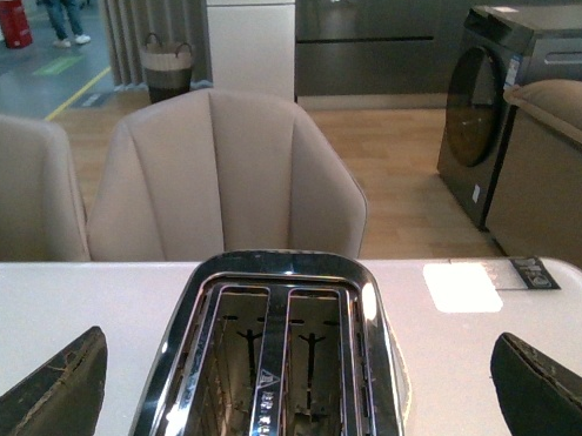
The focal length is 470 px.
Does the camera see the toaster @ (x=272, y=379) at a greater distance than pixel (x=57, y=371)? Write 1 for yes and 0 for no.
1
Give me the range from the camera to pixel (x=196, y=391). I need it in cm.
Roughly 27 cm
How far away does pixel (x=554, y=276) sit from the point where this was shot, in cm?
Roughly 69 cm
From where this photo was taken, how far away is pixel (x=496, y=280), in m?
Roughly 0.68 m
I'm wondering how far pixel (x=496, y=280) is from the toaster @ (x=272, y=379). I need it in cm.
Roughly 51 cm
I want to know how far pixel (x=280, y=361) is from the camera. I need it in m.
Roughly 0.29 m
